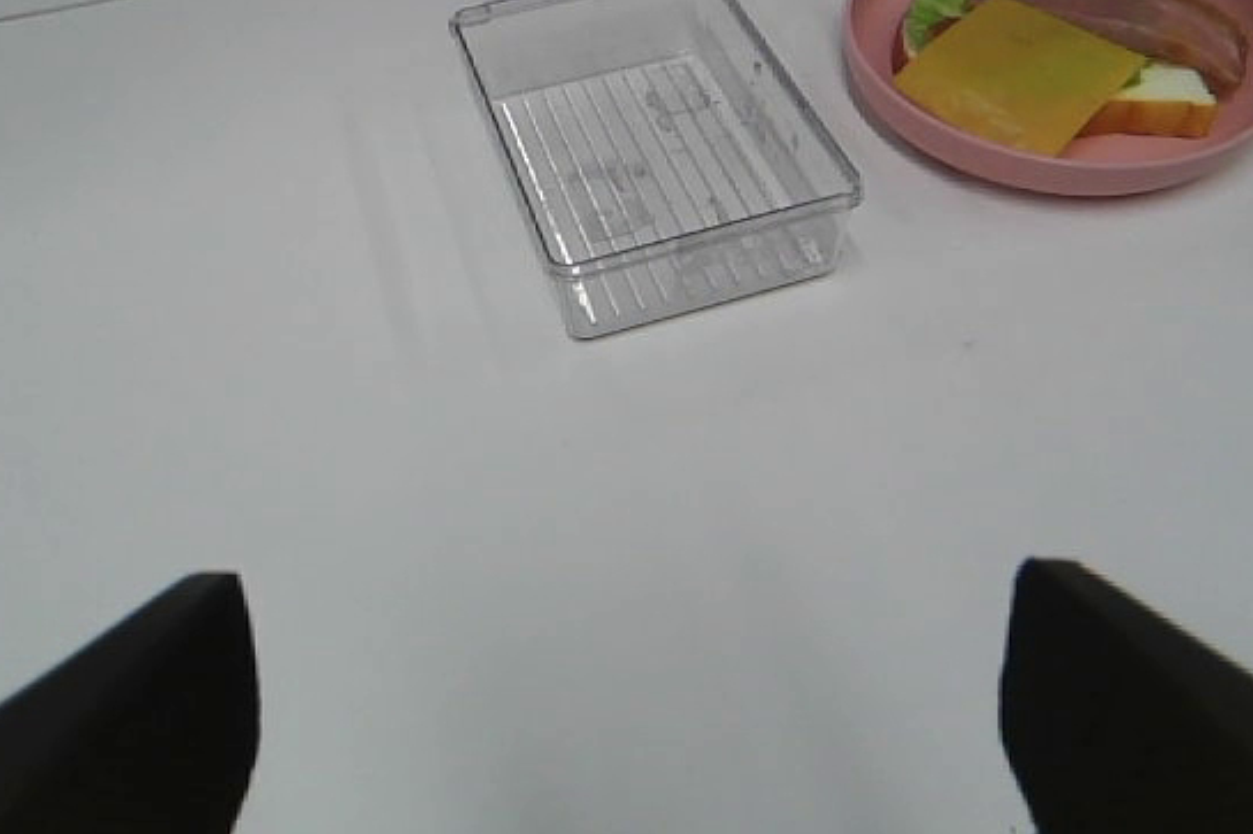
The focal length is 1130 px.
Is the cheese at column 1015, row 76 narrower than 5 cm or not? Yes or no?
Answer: No
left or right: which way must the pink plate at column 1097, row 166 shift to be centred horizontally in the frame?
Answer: Left
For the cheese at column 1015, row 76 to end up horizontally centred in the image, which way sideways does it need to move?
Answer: Left
